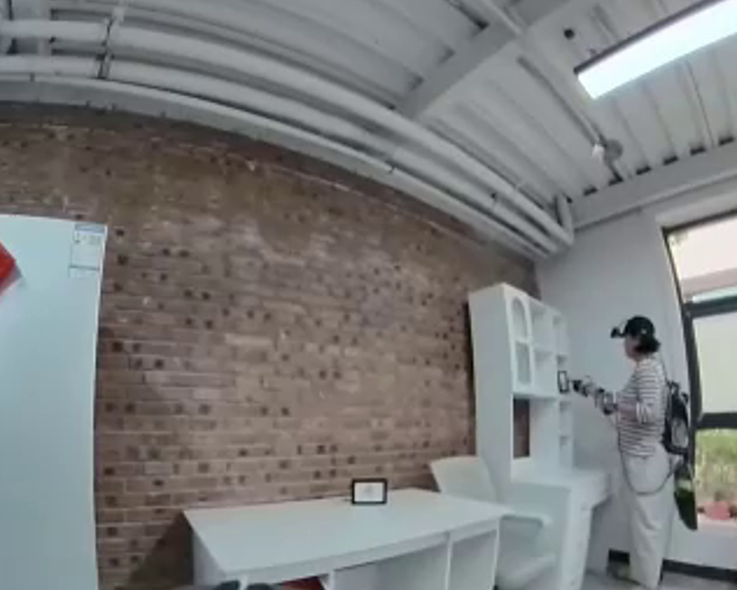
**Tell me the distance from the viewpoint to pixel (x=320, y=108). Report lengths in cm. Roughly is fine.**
about 186 cm

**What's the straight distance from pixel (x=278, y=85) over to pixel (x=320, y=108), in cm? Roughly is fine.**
about 26 cm

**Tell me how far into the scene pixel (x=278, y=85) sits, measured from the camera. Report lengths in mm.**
about 1681 mm

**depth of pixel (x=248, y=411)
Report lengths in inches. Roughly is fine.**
about 52 in

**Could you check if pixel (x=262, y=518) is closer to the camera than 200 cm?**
yes

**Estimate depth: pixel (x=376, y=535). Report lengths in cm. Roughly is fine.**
about 95 cm

